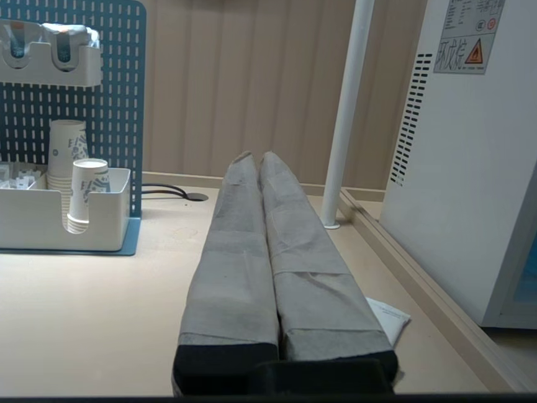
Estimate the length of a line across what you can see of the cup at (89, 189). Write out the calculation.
True size ~ 5.3 cm
Edges: (72, 188), (108, 191)
Apparent size = sqrt((108 - 72)**2 + (191 - 188)**2) = 36 px
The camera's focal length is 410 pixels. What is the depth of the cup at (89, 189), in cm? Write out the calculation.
Distance from the camera = focal length * true size / apparent size = 410 * 5.3 / 36 = 60.4 cm
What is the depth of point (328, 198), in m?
0.831
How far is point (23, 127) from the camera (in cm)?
70.7
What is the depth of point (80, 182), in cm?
61.8
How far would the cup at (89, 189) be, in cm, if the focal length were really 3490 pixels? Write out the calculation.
Distance from the camera = focal length * true size / apparent size = 3490 * 5.3 / 36 = 513.8 cm
